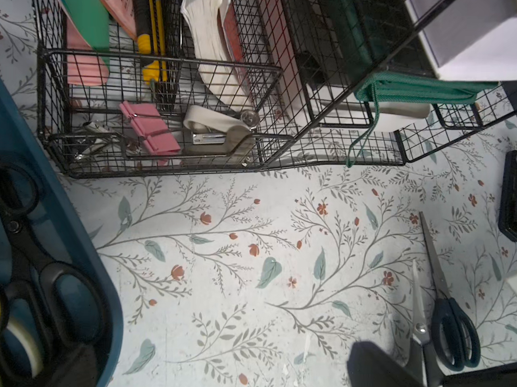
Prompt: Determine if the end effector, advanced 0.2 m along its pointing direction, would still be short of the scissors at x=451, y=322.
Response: no

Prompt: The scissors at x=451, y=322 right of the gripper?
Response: yes

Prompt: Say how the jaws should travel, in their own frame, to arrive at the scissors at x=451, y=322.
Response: 0.259 m right, 0.160 m down and 0.149 m forward

